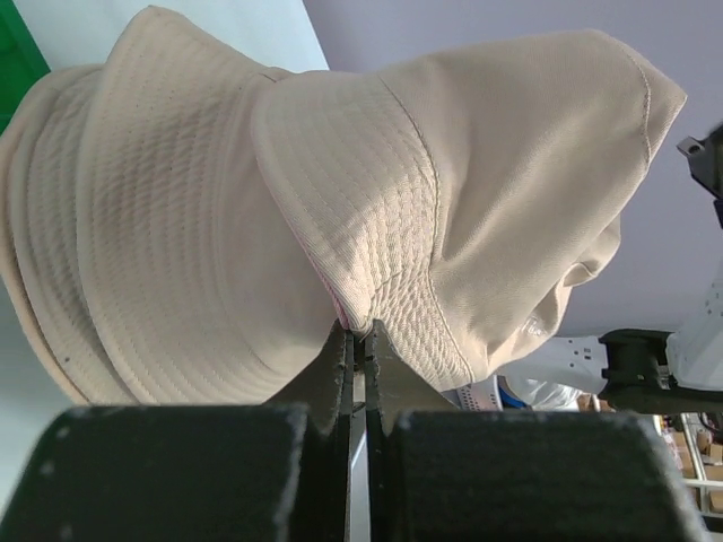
**At what distance from the camera does pixel (223, 314) appear?**
It's about 0.233 m away.

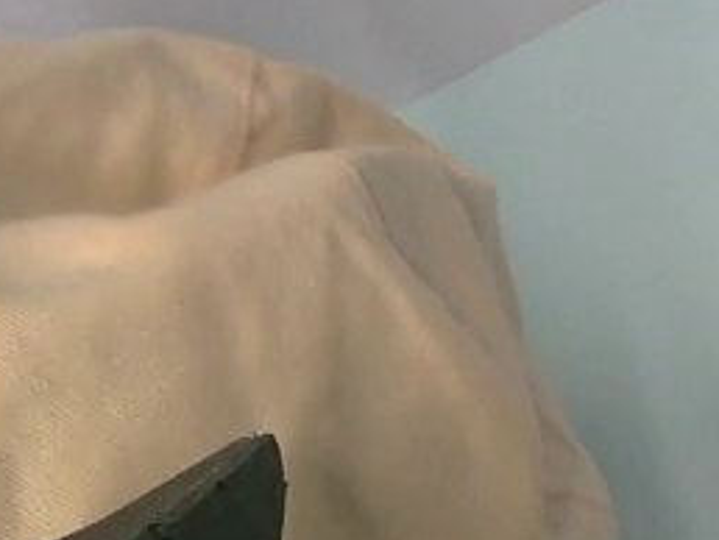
**At what distance from the camera does pixel (252, 1) appear?**
It's about 0.696 m away.

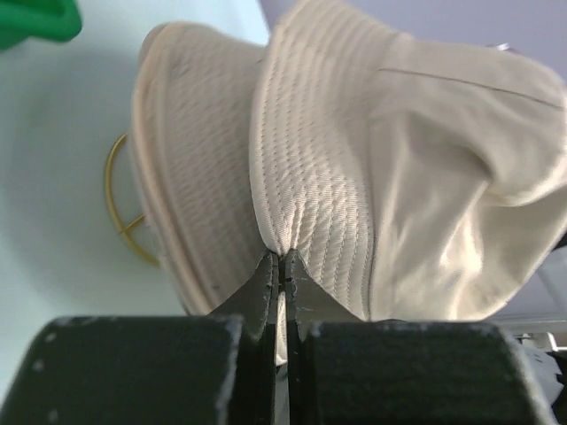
**At what distance from the camera does pixel (284, 225) appear?**
It's about 0.141 m away.

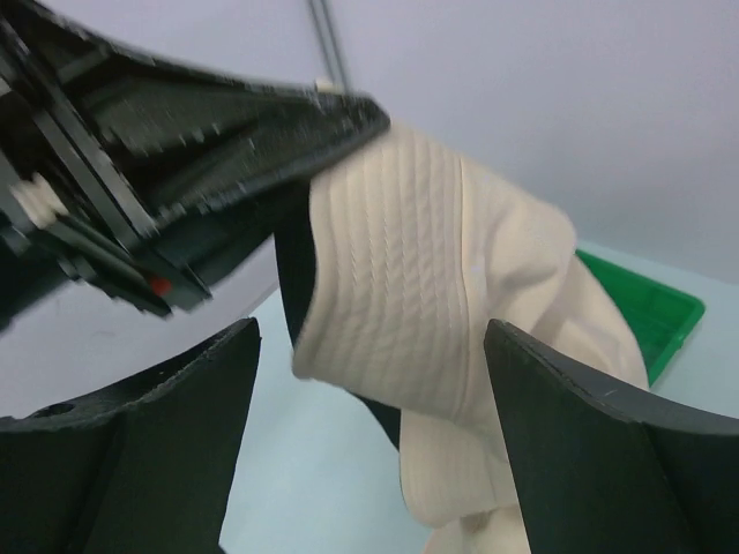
**At what distance from the camera does pixel (337, 438) appear?**
It's about 0.640 m away.

